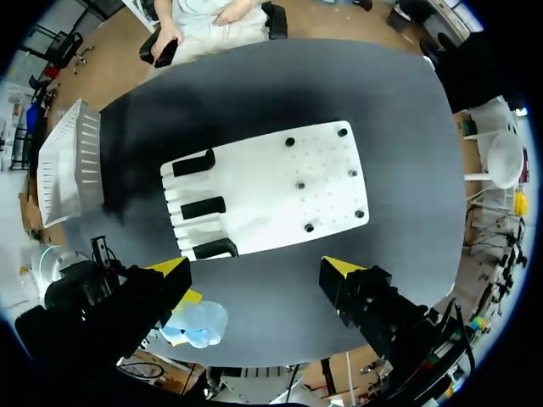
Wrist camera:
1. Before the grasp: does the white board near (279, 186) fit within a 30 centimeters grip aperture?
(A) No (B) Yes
(B)
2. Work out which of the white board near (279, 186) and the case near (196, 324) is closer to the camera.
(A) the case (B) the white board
(A)
